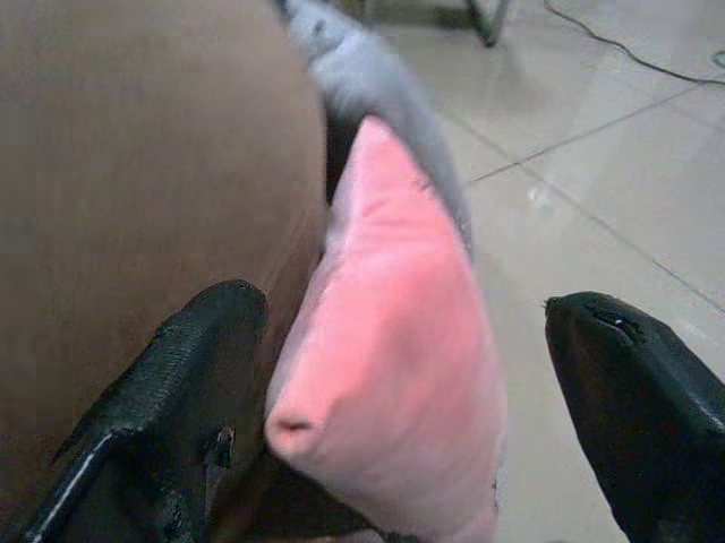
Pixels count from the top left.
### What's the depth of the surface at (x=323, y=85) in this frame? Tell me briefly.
In camera coordinates, the surface at (x=323, y=85) has a depth of 0.403 m.

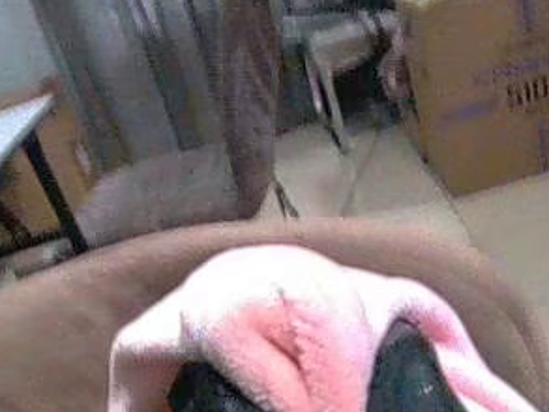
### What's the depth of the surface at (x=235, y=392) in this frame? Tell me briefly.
In camera coordinates, the surface at (x=235, y=392) has a depth of 0.069 m.

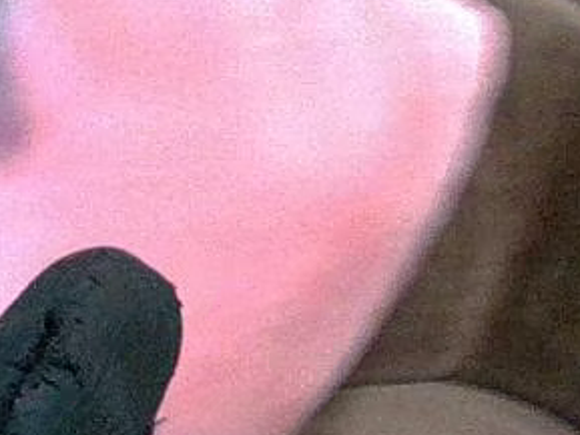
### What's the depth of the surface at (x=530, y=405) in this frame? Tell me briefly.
In camera coordinates, the surface at (x=530, y=405) has a depth of 0.755 m.

